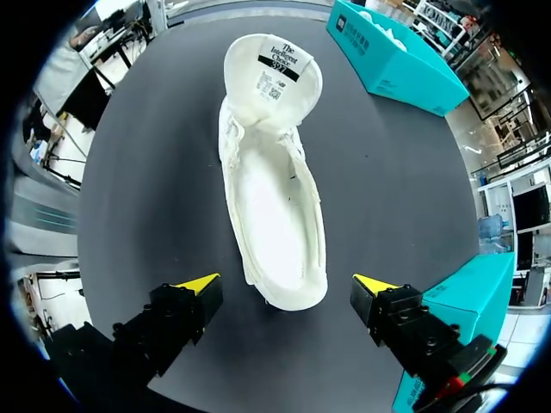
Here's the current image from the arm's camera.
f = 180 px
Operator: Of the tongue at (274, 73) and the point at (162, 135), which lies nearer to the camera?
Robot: the tongue at (274, 73)
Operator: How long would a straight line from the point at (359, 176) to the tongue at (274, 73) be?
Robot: approx 7.7in
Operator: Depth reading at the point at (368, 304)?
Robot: Approximately 3.2in.
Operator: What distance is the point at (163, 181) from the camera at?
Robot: 8.7in, roughly.
